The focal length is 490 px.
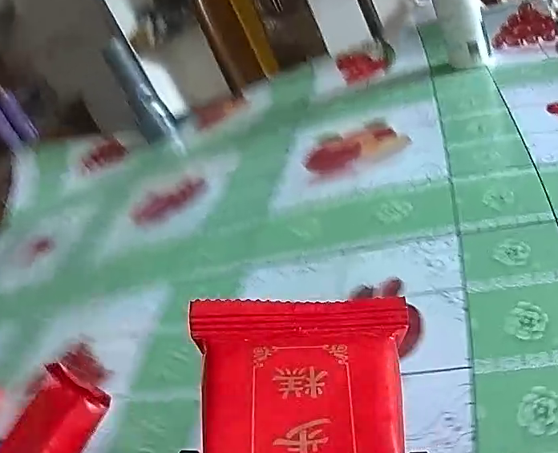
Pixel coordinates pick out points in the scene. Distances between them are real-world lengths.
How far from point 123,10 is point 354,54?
45.56 inches

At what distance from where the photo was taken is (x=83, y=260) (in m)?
0.46

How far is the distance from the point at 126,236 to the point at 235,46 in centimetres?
117.9

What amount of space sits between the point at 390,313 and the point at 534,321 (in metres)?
0.12

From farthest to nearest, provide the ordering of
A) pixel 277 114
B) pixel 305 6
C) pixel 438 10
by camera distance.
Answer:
pixel 305 6
pixel 277 114
pixel 438 10

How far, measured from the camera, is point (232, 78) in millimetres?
1165

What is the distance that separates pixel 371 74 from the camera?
1.762ft

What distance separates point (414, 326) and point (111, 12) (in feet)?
4.88

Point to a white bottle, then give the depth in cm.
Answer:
[454,2], 42.5 cm

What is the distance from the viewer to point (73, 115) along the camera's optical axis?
5.567 ft

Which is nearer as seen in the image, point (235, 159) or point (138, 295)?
point (138, 295)

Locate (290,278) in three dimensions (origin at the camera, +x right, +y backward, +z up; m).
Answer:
(0.007, -0.299, -0.032)

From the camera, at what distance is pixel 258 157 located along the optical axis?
469 mm

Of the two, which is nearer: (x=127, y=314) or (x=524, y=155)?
(x=524, y=155)

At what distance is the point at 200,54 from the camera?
154.5cm

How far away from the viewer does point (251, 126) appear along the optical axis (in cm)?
55.2

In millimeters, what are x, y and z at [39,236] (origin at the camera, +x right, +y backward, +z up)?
(-308, -589, 0)

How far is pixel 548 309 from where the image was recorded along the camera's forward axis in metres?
0.20
